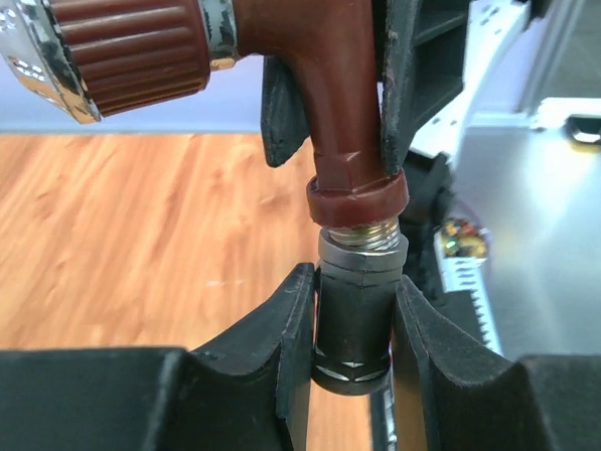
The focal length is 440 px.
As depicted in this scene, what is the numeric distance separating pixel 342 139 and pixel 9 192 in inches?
27.39

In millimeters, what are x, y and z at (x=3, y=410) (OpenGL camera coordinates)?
(-21, -13, -34)

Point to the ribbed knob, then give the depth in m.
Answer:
(123, 36), 0.087 m

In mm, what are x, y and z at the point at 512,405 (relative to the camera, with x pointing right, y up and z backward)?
(19, -16, -36)

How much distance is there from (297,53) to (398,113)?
28 mm

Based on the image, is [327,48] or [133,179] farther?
[133,179]

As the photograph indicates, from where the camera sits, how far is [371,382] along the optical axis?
0.410ft

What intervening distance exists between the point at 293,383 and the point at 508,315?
0.474 meters

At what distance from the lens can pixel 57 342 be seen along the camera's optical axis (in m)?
0.505

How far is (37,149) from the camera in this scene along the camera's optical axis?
72.9 cm

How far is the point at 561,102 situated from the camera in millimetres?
747

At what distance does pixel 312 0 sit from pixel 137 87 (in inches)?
1.66

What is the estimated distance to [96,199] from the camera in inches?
25.43

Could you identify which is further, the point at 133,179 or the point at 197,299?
the point at 133,179

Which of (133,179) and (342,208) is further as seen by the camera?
(133,179)

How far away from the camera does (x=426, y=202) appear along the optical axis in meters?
0.433

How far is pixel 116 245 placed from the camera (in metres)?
0.588

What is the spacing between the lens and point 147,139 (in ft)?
2.407
